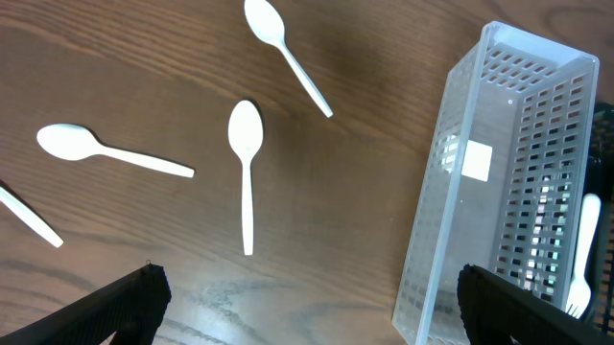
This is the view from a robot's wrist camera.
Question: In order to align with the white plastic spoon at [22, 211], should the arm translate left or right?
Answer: Left

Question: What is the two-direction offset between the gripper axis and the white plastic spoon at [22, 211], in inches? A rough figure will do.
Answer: Left 12 inches and down 4 inches

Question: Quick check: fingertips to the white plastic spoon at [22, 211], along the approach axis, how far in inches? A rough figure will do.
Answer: Approx. 8 inches

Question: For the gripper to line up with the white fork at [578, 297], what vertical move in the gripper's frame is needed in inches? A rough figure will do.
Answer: Down 9 inches

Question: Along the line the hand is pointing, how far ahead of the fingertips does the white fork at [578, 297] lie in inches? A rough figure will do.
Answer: Approx. 8 inches

